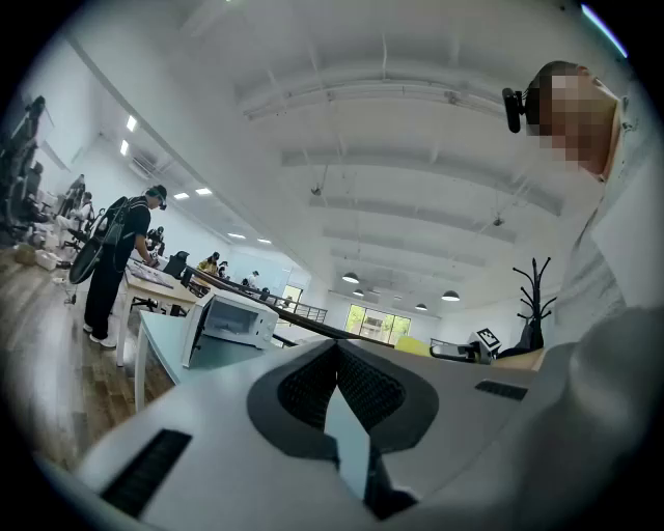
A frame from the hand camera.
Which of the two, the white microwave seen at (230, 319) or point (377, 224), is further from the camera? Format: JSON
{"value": "point (377, 224)"}
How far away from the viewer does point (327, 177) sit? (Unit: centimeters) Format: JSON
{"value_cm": 308.0}
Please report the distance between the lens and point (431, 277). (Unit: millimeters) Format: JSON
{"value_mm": 5170}
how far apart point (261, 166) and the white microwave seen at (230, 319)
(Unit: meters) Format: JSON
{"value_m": 2.740}
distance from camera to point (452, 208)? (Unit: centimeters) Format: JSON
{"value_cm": 278.8}
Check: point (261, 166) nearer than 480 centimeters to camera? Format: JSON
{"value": true}
